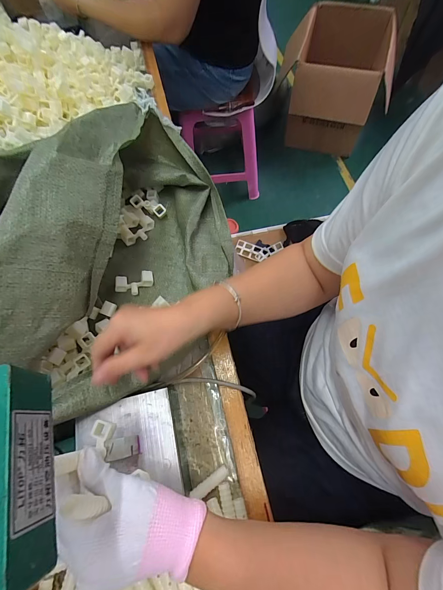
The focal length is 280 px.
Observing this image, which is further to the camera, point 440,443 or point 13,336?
point 13,336

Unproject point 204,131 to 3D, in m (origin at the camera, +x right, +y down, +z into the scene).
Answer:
(-0.085, -0.824, 1.434)

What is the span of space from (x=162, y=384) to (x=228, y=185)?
114.6 centimetres

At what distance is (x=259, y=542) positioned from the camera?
9.74 inches

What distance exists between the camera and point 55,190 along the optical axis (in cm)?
31.8

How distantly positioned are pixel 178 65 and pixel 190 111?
0.539 ft

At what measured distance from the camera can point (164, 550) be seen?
8.74 inches

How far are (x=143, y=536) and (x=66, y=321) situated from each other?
225 mm

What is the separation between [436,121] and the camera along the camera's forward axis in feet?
0.66

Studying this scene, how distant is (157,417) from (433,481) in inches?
10.80

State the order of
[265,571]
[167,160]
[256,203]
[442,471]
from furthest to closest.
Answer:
[256,203] → [167,160] → [265,571] → [442,471]

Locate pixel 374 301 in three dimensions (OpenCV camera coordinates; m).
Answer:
(0.132, 0.006, 0.246)

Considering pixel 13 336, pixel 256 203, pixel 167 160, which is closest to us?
pixel 13 336

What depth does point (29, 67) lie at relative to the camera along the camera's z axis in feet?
1.90

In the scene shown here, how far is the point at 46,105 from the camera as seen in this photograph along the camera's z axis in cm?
58.0

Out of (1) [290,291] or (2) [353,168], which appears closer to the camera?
(1) [290,291]

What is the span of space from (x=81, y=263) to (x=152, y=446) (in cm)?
23.5

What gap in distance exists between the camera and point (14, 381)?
138mm

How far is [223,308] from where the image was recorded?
329 mm

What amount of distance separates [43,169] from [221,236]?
0.843 feet

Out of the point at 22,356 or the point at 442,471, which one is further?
the point at 22,356

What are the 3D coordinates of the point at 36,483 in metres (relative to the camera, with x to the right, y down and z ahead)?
(-0.086, 0.088, 0.133)

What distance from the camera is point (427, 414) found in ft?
0.68
